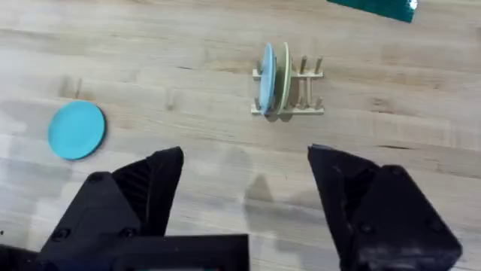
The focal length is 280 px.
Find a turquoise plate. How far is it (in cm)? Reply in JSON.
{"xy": [77, 129], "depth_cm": 52.9}
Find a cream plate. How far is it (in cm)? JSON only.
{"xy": [285, 75], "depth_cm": 39.1}
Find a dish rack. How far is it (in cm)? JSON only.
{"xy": [310, 83], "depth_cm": 50.0}
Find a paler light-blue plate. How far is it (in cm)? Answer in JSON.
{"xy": [267, 75], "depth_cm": 42.5}
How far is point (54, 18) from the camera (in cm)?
60.3
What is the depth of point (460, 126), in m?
0.46
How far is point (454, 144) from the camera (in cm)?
45.3
